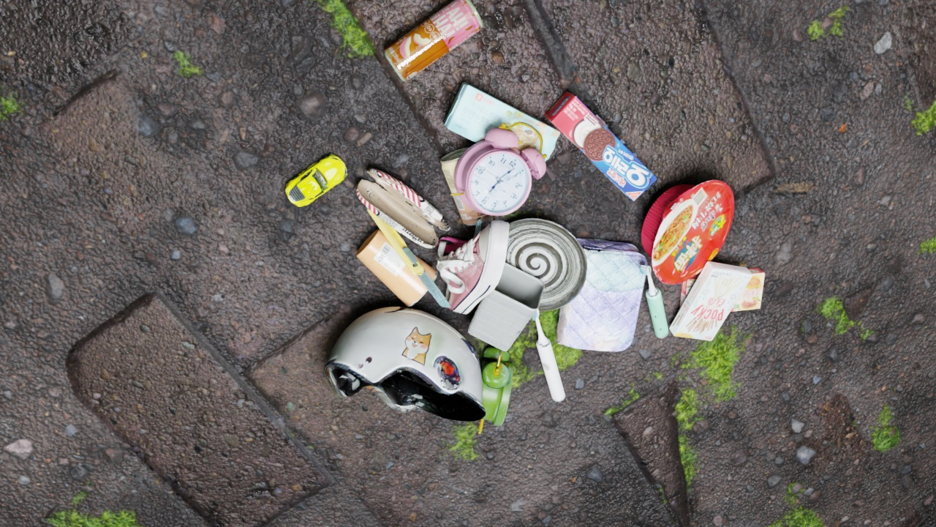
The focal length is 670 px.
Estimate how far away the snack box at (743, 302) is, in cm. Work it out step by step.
Edge pixels: (680, 296), (763, 287)
Actual size ≈ 15.6 cm
Size in pixels = √((763 - 680)² + (296 - 287)²) = 83 px
Distance from the camera = focal length · actual size / size in pixels = 670 · 15.6 / 83 = 125.9 cm
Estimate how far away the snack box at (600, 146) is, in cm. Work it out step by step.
Edge pixels: (555, 101), (646, 189)
Actual size ≈ 20.8 cm
Size in pixels = √((646 - 555)² + (189 - 101)²) = 127 px
Distance from the camera = focal length · actual size / size in pixels = 670 · 20.8 / 127 = 109.7 cm
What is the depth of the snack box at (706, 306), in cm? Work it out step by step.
Edge pixels: (730, 264), (689, 337)
Actual size ≈ 15.1 cm
Size in pixels = √((730 - 689)² + (337 - 264)²) = 84 px
Distance from the camera = focal length · actual size / size in pixels = 670 · 15.1 / 84 = 120.4 cm
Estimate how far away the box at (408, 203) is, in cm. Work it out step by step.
Edge pixels: (358, 181), (438, 239)
Actual size ≈ 15.8 cm
Size in pixels = √((438 - 358)² + (239 - 181)²) = 99 px
Distance from the camera = focal length · actual size / size in pixels = 670 · 15.8 / 99 = 106.9 cm
